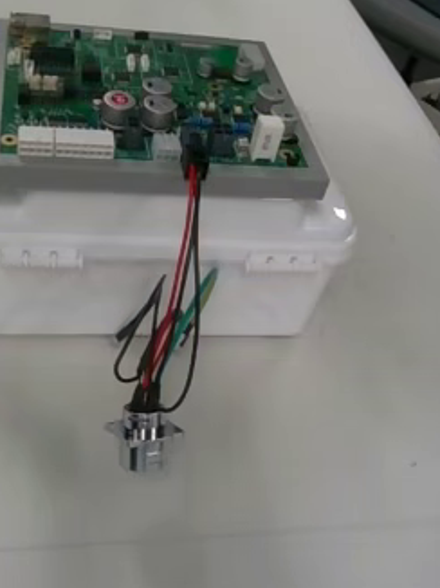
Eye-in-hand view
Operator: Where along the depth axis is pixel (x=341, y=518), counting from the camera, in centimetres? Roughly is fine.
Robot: Roughly 42 cm.
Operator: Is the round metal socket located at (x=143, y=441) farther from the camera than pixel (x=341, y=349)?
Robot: No.
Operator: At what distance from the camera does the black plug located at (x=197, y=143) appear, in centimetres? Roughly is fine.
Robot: Roughly 38 cm.
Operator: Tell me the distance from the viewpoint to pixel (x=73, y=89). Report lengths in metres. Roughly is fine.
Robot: Roughly 0.42 m.
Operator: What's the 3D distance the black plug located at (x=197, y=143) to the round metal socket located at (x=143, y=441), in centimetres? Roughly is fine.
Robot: Roughly 16 cm.
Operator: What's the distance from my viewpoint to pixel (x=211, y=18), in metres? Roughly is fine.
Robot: Roughly 0.85 m.
